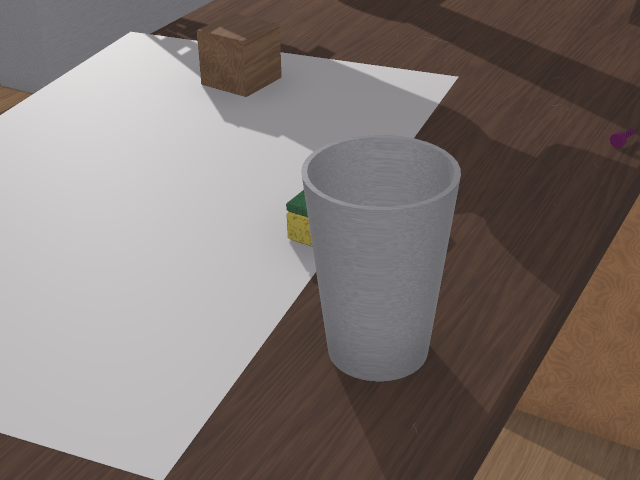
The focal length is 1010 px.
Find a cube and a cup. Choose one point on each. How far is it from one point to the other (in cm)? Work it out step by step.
Cube: pixel (239, 54), depth ~ 85.2 cm
Cup: pixel (379, 248), depth ~ 49.3 cm
Offset across the image ~ 18.7 cm
Depth offset = 85.2 - 49.3 = 35.9 cm
Straight-line distance = sqrt(offset across the image**2 + depth offset**2) = sqrt(18.7**2 + 35.9**2) = 40.5 cm
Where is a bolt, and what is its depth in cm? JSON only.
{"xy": [620, 138], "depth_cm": 77.2}
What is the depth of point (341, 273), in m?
0.511
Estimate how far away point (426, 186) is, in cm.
54.4
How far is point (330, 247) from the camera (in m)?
0.506
